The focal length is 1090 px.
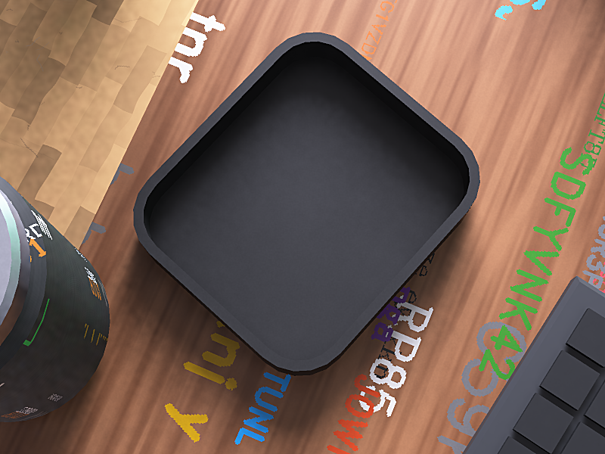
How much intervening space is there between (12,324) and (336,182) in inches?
6.50

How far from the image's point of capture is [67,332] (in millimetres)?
355

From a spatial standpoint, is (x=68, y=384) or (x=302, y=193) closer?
(x=68, y=384)

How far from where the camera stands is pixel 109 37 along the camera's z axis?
0.45 metres

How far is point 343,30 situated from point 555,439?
18.4 cm

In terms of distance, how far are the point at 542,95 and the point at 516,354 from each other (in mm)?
107

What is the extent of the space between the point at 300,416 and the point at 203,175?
0.10 meters

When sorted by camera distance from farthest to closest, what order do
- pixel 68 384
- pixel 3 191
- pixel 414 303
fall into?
pixel 414 303 → pixel 68 384 → pixel 3 191

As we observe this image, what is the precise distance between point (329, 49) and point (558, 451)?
17.8cm

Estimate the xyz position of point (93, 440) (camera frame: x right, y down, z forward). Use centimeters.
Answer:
(-8.0, 8.2, 41.5)

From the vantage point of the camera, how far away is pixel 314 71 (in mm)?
445

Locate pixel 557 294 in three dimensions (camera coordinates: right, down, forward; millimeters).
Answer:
(100, 27, 426)

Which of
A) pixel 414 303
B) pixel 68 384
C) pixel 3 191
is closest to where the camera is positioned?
pixel 3 191

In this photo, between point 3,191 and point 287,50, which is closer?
point 3,191

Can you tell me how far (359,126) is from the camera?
1.441ft

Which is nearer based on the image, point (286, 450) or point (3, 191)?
point (3, 191)

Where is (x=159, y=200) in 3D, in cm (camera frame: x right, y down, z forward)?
(-5.7, -1.1, 43.3)

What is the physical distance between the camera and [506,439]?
0.40m

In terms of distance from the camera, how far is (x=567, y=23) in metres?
0.45

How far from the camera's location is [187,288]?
411mm

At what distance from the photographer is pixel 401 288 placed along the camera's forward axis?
42.7 cm

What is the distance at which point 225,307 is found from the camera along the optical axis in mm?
423

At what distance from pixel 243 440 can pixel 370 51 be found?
0.544 ft
